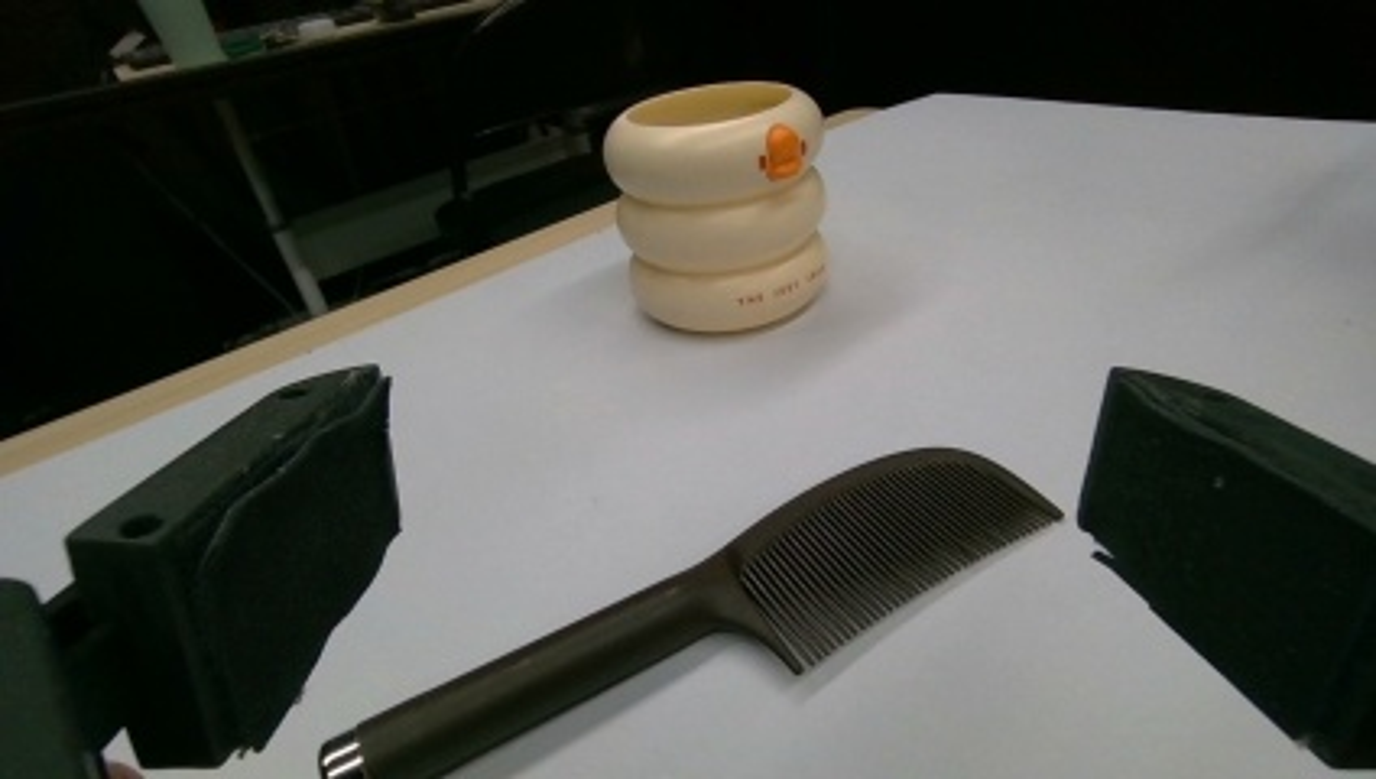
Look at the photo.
As the camera sees it, on which side, left or right, is the comb free to be touched without a sideways swipe also catching the cup?
[1] right
[2] left
1
What sign is the comb's horizontal offset from centre if leftward counts as positive, positive or negative?
[1] negative
[2] positive
1
